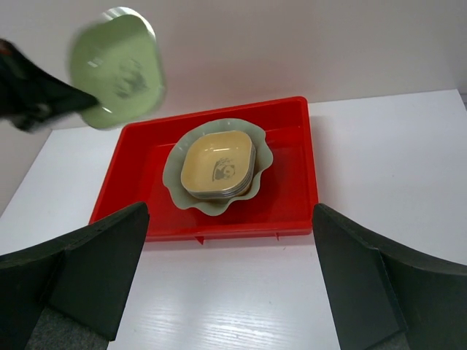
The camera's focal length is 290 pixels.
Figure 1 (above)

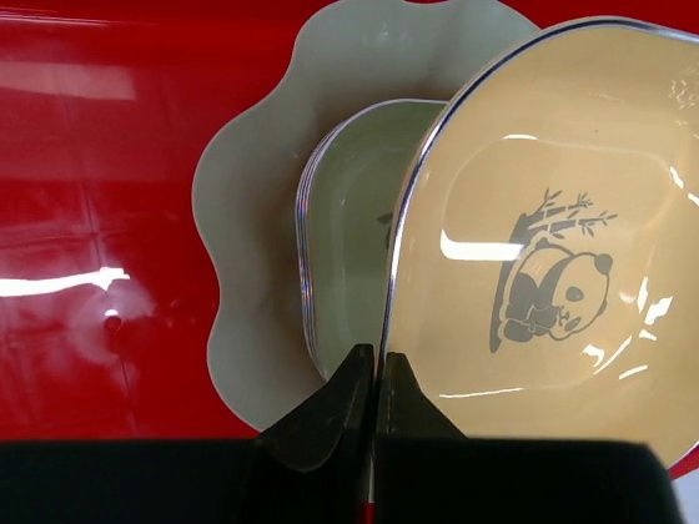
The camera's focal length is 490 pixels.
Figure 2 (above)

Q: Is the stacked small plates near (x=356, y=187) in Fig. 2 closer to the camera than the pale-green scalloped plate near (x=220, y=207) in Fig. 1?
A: yes
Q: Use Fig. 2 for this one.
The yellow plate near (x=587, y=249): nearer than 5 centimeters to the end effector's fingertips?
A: no
